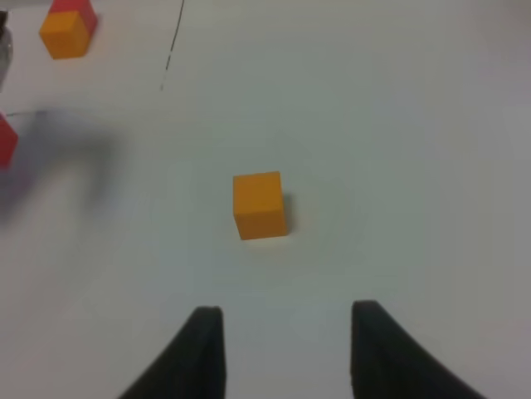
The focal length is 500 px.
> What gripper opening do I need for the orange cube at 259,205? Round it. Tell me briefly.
The true width of the orange cube at 259,205 is 0.04 metres.
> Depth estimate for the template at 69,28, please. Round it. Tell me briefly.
From the lens, the template at 69,28 is about 0.59 metres away.
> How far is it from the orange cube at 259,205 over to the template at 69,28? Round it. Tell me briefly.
The distance from the orange cube at 259,205 to the template at 69,28 is 0.36 metres.
